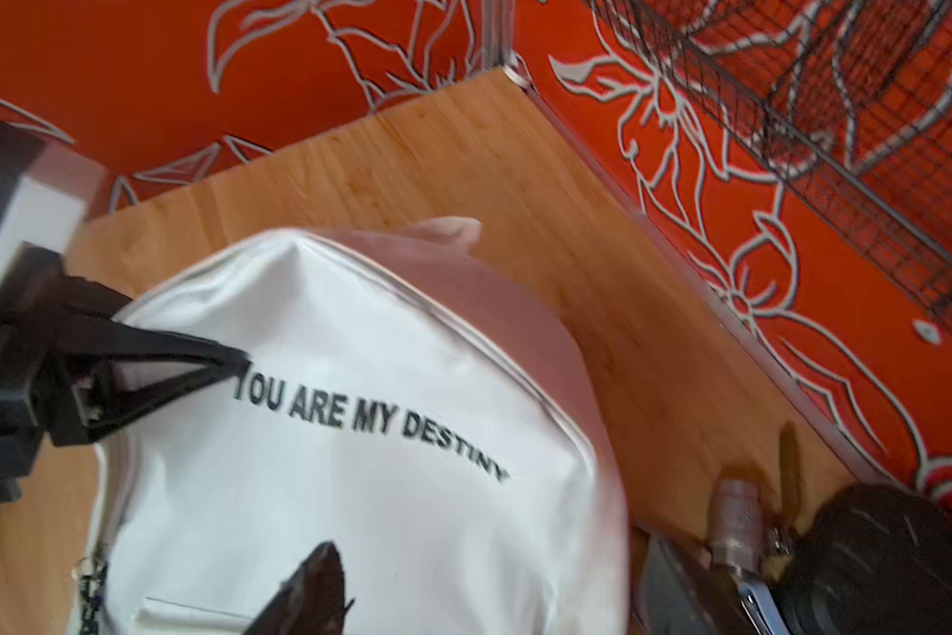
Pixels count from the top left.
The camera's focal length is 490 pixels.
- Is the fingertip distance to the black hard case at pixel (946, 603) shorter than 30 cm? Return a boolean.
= False
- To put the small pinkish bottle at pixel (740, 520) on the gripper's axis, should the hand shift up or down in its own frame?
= down
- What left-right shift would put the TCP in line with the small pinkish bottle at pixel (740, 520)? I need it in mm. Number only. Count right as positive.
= 200
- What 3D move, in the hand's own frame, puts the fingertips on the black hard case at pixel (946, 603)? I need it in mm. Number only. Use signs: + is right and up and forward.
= (324, -258, 149)
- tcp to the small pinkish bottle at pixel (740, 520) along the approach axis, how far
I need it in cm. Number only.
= 20.8
